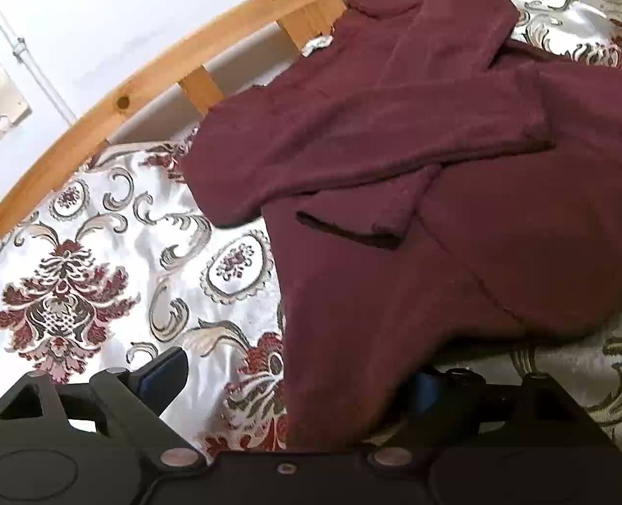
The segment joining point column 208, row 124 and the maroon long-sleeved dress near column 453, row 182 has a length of 349 mm.
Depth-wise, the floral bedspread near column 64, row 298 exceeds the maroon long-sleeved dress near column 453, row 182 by 71 mm.
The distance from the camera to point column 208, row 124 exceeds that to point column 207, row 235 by 124 mm.
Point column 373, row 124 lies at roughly 289 mm from the camera.
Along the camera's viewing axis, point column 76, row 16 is 412 mm out.
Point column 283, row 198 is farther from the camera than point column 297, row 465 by 241 mm.
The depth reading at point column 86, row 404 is 73 mm.
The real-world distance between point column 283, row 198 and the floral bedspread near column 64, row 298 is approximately 242 mm.
